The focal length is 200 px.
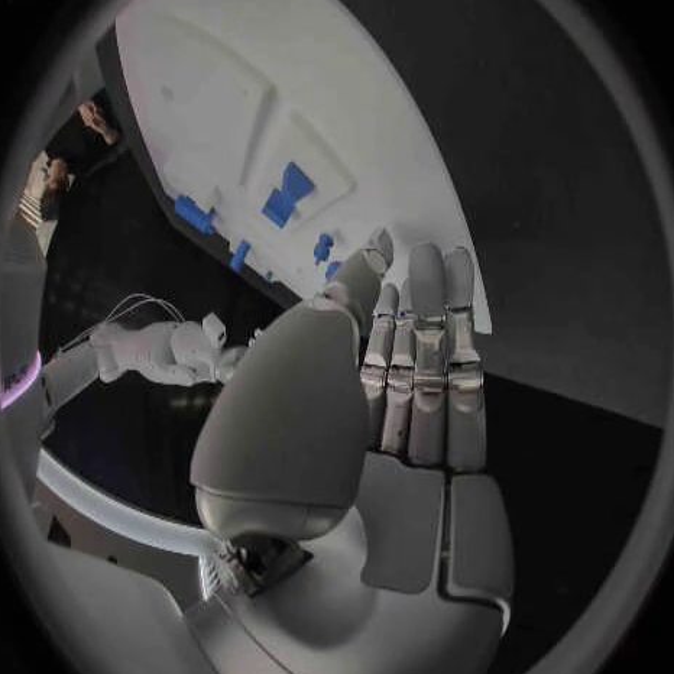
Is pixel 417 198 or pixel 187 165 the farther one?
pixel 187 165

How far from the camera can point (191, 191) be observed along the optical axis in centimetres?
19.2

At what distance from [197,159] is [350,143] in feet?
0.53

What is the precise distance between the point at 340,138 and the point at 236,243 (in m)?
0.29

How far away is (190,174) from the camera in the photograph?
15.9cm

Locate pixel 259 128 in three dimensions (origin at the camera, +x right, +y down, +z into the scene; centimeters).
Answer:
(-5.1, -11.0, 9.6)

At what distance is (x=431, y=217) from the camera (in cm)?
10.5

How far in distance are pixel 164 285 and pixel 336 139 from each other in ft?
3.48

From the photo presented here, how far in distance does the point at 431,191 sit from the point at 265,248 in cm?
22.9

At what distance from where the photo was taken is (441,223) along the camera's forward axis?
4.11 inches

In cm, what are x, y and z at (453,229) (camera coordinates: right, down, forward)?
(7.2, -5.4, 10.3)

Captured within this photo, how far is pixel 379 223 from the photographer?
13.2 cm

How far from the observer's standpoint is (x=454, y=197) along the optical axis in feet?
0.28

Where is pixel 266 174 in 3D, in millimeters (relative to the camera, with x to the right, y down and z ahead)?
(-53, -98, 125)

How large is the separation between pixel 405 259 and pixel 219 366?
397mm

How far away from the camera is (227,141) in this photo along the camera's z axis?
106 mm

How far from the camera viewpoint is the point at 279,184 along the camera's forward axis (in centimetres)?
12.9

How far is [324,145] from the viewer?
9.3cm

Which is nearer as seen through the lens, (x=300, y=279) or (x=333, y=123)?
(x=333, y=123)

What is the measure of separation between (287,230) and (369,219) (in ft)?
0.32

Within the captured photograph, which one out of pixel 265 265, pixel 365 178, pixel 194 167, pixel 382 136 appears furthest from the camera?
pixel 265 265

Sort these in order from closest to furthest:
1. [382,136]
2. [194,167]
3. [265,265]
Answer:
[382,136], [194,167], [265,265]

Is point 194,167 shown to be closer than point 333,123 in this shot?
No
